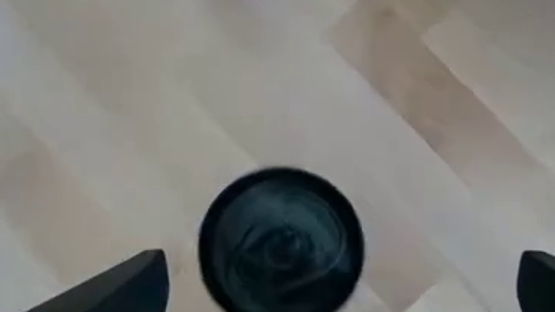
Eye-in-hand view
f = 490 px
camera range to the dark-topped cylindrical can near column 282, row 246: 31.2 cm.
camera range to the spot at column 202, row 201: 31.9 cm.
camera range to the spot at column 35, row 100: 33.7 cm.
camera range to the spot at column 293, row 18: 34.3 cm.
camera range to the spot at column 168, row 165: 32.5 cm.
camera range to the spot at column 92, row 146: 32.9 cm.
